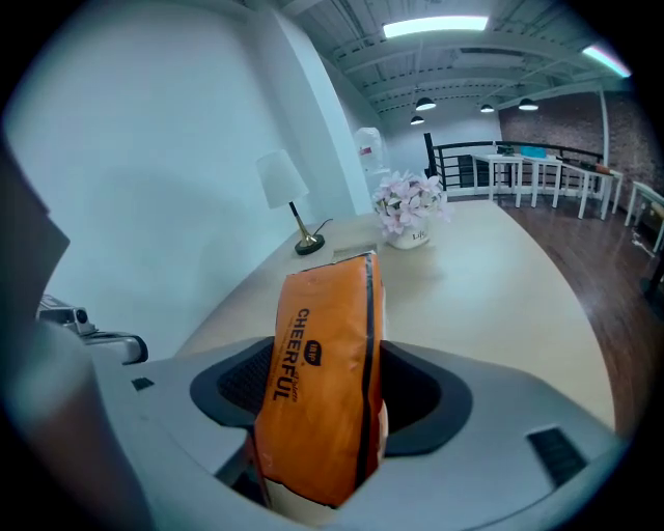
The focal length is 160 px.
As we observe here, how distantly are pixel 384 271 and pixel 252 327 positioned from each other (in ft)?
1.232

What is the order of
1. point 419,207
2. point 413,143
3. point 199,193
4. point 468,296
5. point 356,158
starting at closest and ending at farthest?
point 468,296
point 419,207
point 199,193
point 356,158
point 413,143

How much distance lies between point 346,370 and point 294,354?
0.030 m

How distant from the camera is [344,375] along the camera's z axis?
0.068 meters

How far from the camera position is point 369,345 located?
7.4 cm

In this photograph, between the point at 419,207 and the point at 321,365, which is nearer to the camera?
the point at 321,365

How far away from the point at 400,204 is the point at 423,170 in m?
5.360

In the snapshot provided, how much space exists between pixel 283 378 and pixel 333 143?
45.66 inches

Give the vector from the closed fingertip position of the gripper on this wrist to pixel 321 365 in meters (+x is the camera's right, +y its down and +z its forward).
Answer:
(0.003, -0.001, -0.033)

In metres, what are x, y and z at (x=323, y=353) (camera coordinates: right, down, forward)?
(-0.003, 0.047, 0.076)

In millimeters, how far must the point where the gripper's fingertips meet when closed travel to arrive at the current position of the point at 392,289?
260

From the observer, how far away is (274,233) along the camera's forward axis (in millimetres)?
804

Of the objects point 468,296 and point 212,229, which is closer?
point 468,296

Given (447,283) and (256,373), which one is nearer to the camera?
(256,373)

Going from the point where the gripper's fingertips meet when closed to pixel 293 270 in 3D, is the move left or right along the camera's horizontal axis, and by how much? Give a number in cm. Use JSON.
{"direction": "left", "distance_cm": 12.3}

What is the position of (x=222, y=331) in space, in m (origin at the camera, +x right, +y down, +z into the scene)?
(-0.326, 0.204, 0.405)

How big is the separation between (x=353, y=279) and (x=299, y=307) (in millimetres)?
38

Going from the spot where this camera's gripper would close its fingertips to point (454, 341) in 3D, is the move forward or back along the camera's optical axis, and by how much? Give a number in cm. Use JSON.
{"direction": "forward", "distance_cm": 8.1}

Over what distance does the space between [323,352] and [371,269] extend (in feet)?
0.191

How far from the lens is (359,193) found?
3.966ft

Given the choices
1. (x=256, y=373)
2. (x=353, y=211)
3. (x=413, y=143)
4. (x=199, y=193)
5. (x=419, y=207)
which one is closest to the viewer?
(x=256, y=373)

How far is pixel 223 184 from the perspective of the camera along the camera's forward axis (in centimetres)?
55.1

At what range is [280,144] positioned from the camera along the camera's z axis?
810 millimetres

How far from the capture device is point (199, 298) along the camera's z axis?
0.481m

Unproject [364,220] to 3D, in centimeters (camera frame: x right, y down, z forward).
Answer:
(16.2, -20.4, 69.7)

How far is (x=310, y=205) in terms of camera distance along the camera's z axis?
3.549 feet

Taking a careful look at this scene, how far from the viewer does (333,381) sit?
0.223 ft
